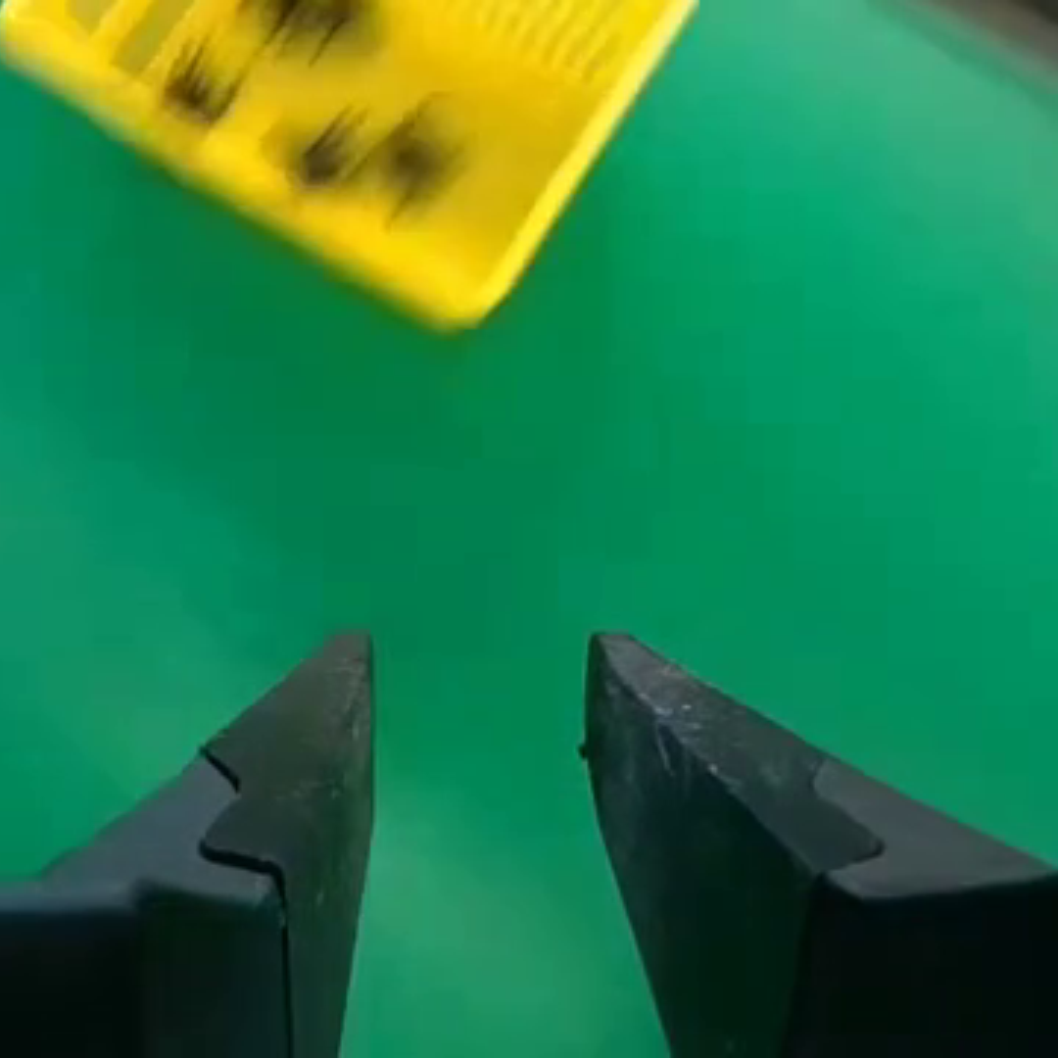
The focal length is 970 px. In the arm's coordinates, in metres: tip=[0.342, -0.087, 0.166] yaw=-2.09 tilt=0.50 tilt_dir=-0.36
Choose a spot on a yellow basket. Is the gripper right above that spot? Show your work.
Yellow basket: pixel (395, 121)
Spot straight below the gripper: (502, 669)
Offset right in the picture ~ -0.031 m
Offset up in the picture ~ 0.167 m
Picture right, in the arm's axes = (cos(yaw), sin(yaw)) = (cos(-2.09), sin(-2.09)) = (-0.496, -0.868)
Picture up, in the arm's axes = (-sin(yaw), cos(yaw)) = (0.868, -0.496)
Move = offset right * picture right + offset up * picture up = -0.031 * (-0.496, -0.868) + 0.167 * (0.868, -0.496) = (0.160, -0.056) m
Goal = tip + move = (0.342, -0.087) + (0.160, -0.056) = (0.502, -0.143) m
Length of the move = sqrt(0.160**2 + (-0.056)**2) = 0.170 m
Lined up (within 0.02 m)? 0.170 >= 0.02, so no
